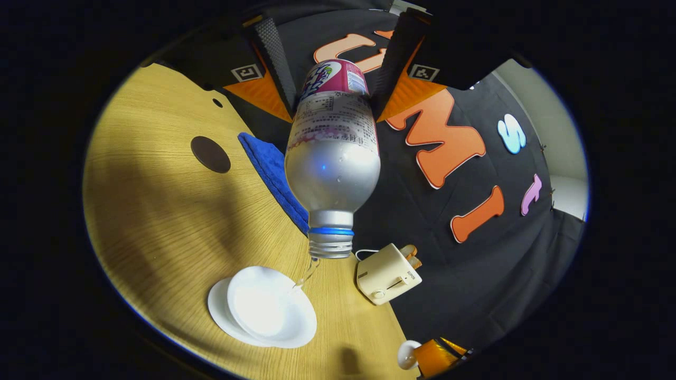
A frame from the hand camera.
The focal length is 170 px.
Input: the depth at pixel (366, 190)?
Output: 10 centimetres
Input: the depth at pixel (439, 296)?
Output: 44 centimetres
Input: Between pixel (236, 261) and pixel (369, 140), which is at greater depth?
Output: Pixel (236, 261)
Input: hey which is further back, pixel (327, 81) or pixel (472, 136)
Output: Pixel (472, 136)
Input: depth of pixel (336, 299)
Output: 25 centimetres
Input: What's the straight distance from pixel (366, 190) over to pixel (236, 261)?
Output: 16 centimetres
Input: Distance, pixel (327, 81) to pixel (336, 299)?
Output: 37 centimetres
